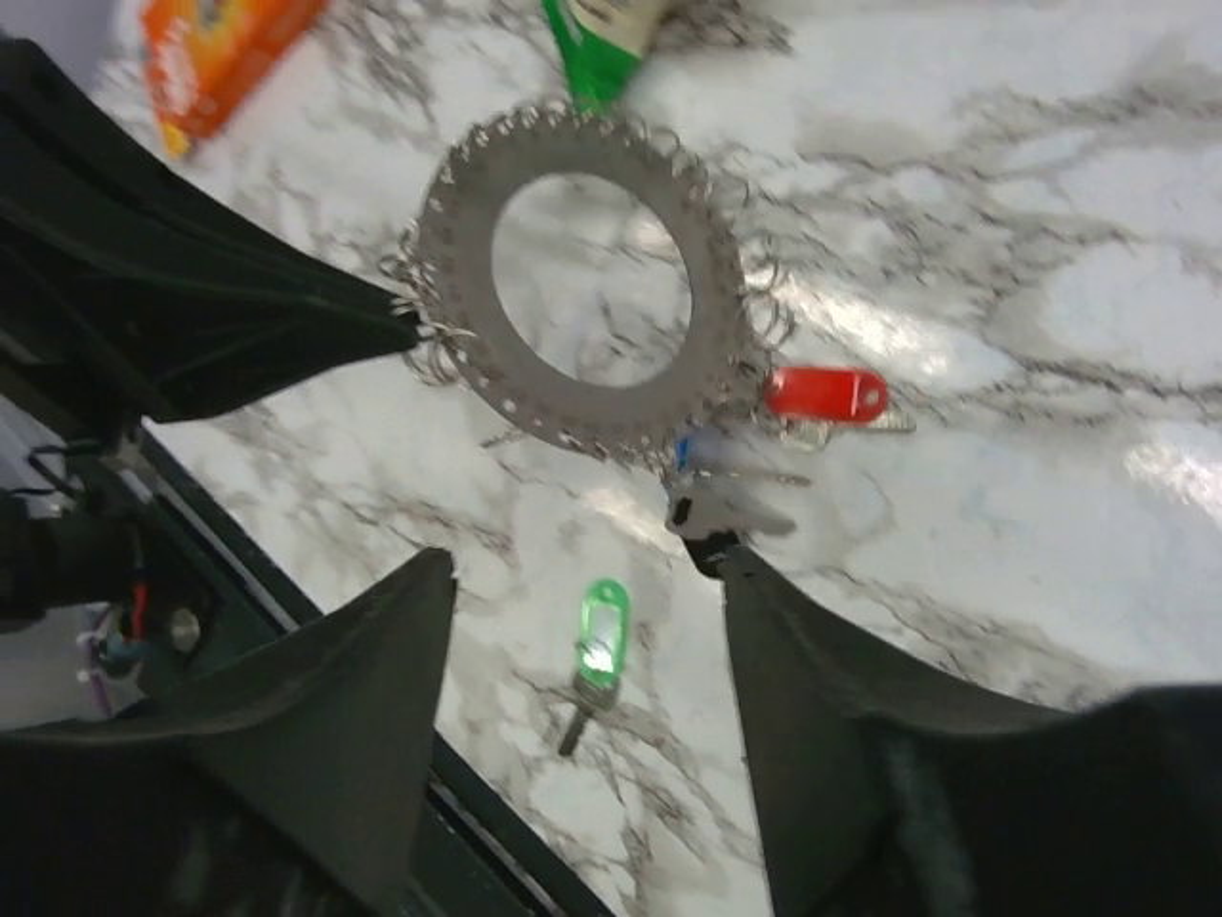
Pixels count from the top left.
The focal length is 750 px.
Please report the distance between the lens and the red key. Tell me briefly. It's 11.3 inches away.
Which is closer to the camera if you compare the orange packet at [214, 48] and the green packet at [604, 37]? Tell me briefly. Closer: the green packet
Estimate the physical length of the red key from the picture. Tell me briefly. 1.8 inches.
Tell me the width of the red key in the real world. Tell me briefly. About 0.7 inches across.
